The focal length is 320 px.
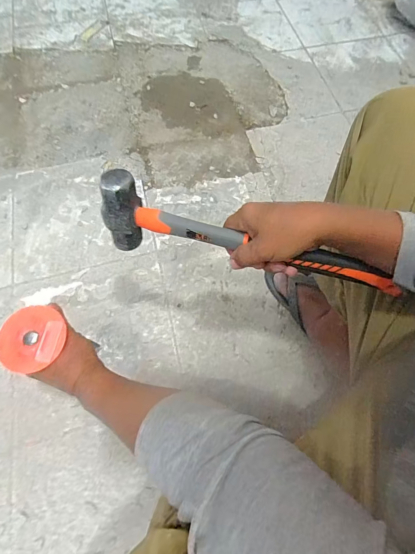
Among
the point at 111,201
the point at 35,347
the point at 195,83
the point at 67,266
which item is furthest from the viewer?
the point at 195,83

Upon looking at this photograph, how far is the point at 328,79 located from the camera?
3.003 feet

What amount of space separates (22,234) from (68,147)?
262 millimetres

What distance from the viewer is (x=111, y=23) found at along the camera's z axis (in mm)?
999

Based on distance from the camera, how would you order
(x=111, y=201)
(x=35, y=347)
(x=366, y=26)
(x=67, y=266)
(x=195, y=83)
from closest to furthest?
(x=111, y=201), (x=35, y=347), (x=67, y=266), (x=195, y=83), (x=366, y=26)

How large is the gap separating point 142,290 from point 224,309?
17.7 centimetres

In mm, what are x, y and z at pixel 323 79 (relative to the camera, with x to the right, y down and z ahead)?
(364, -619, 910)

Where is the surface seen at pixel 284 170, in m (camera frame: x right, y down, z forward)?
(0.207, -0.288, 0.807)

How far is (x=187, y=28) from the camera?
0.998m

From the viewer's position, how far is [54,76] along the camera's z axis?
94.5cm

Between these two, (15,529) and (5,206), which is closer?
(15,529)

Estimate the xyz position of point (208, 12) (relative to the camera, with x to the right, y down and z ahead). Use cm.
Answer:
(0.5, -92.7, 102.4)

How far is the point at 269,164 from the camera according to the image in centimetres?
81.1

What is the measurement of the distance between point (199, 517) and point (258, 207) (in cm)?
26.9

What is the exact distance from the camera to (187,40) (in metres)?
0.984

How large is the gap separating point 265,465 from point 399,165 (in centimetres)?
35.5

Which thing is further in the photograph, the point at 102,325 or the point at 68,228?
the point at 68,228

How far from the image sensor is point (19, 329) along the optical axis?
1.379 feet

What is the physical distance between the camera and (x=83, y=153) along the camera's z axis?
0.836 meters

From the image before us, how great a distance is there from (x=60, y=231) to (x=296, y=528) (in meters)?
0.727

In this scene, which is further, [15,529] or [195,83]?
[195,83]

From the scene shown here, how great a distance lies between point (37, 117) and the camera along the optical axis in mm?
886

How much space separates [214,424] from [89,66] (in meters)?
1.069
